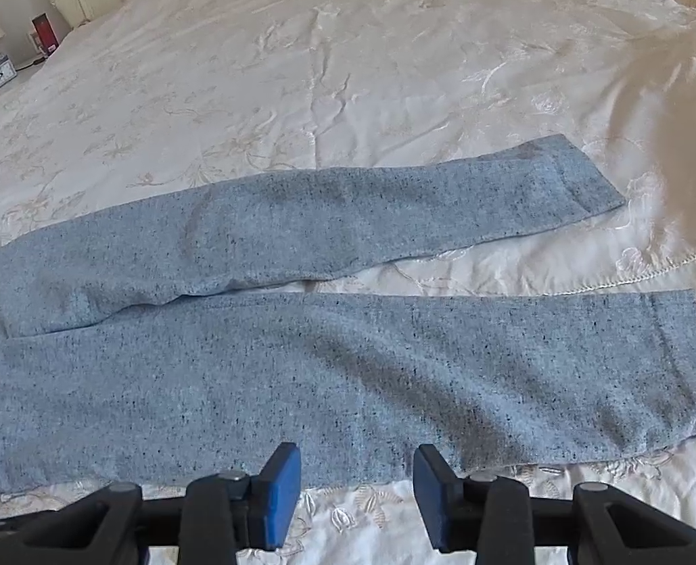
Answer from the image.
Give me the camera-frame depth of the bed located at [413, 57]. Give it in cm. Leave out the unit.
78.1
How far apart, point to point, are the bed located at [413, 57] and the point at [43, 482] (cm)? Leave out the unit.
78.6
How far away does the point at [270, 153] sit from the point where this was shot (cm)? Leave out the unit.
63.5
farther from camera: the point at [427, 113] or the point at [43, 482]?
point at [427, 113]
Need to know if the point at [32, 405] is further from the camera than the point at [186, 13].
No
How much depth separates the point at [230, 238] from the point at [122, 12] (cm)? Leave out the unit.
87.0
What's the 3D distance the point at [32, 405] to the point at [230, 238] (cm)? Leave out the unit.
27.6
